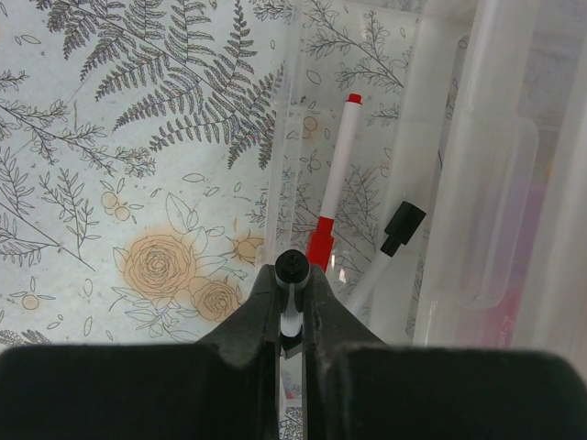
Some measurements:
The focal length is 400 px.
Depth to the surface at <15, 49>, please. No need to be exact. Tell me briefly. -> Close to 0.21 meters.
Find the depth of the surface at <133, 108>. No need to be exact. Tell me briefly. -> 0.22 meters from the camera.
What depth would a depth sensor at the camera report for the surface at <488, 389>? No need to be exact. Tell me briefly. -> 0.03 meters from the camera.
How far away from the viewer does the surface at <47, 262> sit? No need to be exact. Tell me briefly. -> Depth: 0.23 meters.
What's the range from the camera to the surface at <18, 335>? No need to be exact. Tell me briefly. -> 0.23 meters, roughly.
